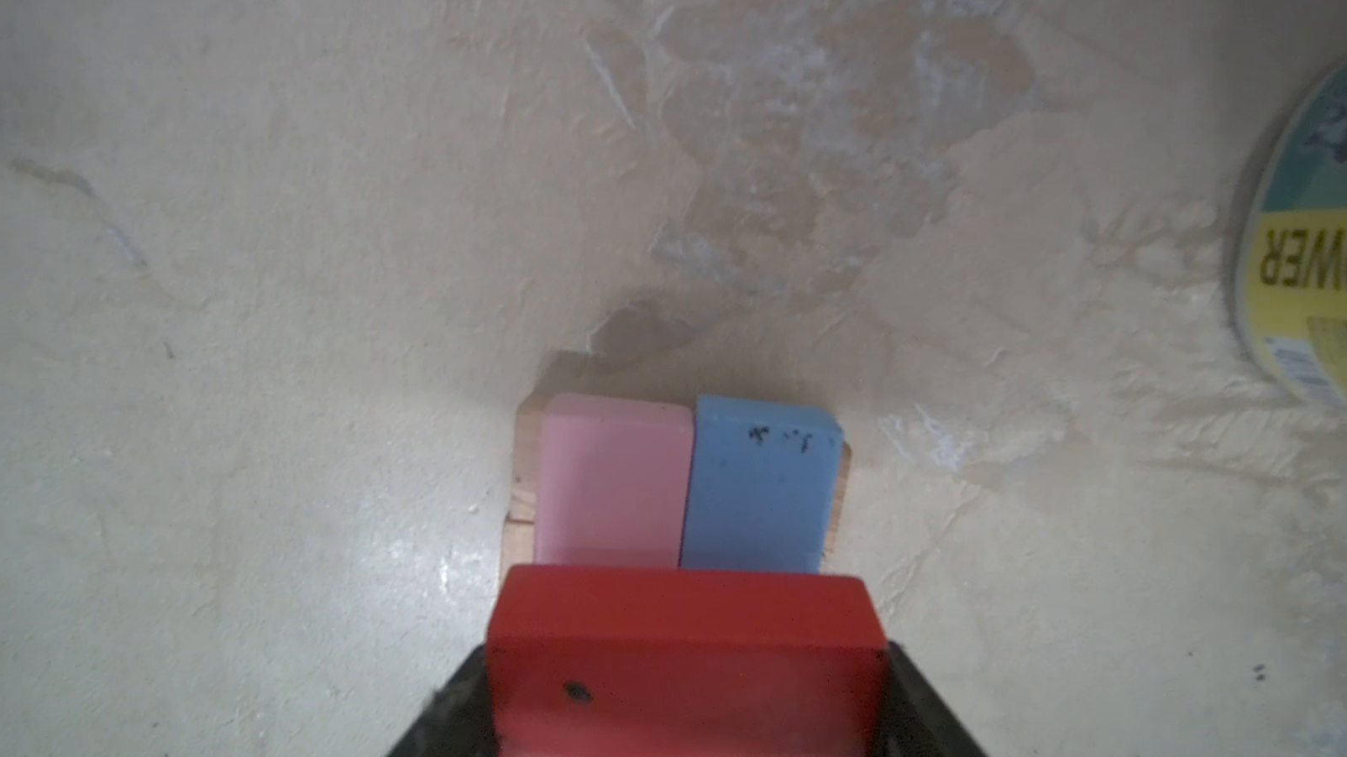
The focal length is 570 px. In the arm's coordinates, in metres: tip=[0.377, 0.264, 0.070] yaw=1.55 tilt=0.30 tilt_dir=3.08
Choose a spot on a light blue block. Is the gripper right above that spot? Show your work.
Light blue block: at (768, 451)
Spot straight below the gripper: (678, 686)
Gap right in the image ≈ 0.018 m
Gap up in the image ≈ 0.031 m
Image right, in the arm's axes = (cos(yaw), sin(yaw)) = (cos(1.55), sin(1.55)) = (0.021, 1.000)
Image up, in the arm's axes = (-sin(yaw), cos(yaw)) = (-1.000, 0.021)
Move = gap right × image right + gap up × image up = 0.018 × (0.021, 1.000) + 0.031 × (-1.000, 0.021) = (-0.031, 0.019) m
Goal = tip + move = (0.377, 0.264) + (-0.031, 0.019) = (0.346, 0.283) m
Length of the move = √((-0.031)² + 0.019²) = 0.036 m
Lined up (within 0.02 m)? 0.036 ≥ 0.02, so no
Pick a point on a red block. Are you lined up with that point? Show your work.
Red block: at (656, 671)
Spot straight below the gripper: (678, 686)
Gap right in the image ≈ -0.003 m
Gap up in the image ≈ 0.009 m
Image right, in the arm's axes = (cos(yaw), sin(yaw)) = (cos(1.55), sin(1.55)) = (0.021, 1.000)
Image up, in the arm's axes = (-sin(yaw), cos(yaw)) = (-1.000, 0.021)
Move = gap right × image right + gap up × image up = -0.003 × (0.021, 1.000) + 0.009 × (-1.000, 0.021) = (-0.009, -0.003) m
Goal = tip + move = (0.377, 0.264) + (-0.009, -0.003) = (0.368, 0.261) m
Length of the move = √((-0.009)² + (-0.003)²) = 0.009 m
Lined up (within 0.02 m)? 0.009 < 0.02, so yes
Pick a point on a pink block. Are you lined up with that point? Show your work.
Pink block: at (617, 447)
Spot straight below the gripper: (678, 686)
Gap right in the image ≈ -0.012 m
Gap up in the image ≈ 0.033 m
Image right, in the arm's axes = (cos(yaw), sin(yaw)) = (cos(1.55), sin(1.55)) = (0.021, 1.000)
Image up, in the arm's axes = (-sin(yaw), cos(yaw)) = (-1.000, 0.021)
Move = gap right × image right + gap up × image up = -0.012 × (0.021, 1.000) + 0.033 × (-1.000, 0.021) = (-0.033, -0.011) m
Goal = tip + move = (0.377, 0.264) + (-0.033, -0.011) = (0.344, 0.253) m
Length of the move = √((-0.033)² + (-0.011)²) = 0.035 m
Lined up (within 0.02 m)? 0.035 ≥ 0.02, so no
